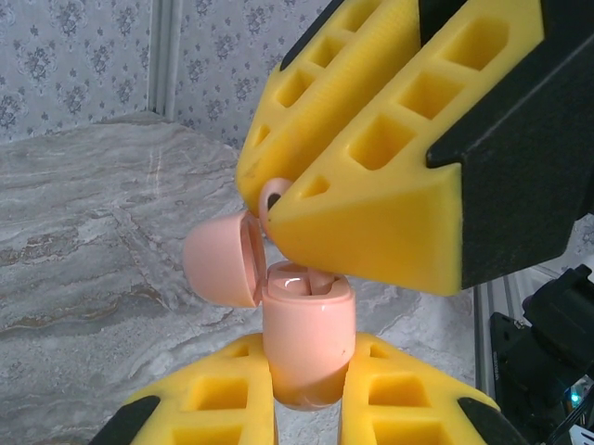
In the real scene, the pale pink charging case at (311, 324) and point (399, 33) are separated by 6.2 centimetres, point to point.
Point (76, 200) sits 46.4 centimetres from the camera.
The distance separating point (76, 200) and point (523, 260) is roughly 51.3 centimetres.
A straight line from point (264, 60) to point (53, 26) would be 33.7 centimetres long.
The pale pink charging case at (311, 324) appears at a camera distance of 7.1 centimetres.
In the comparison between point (264, 60) and point (86, 147), the closer to the camera is point (86, 147).
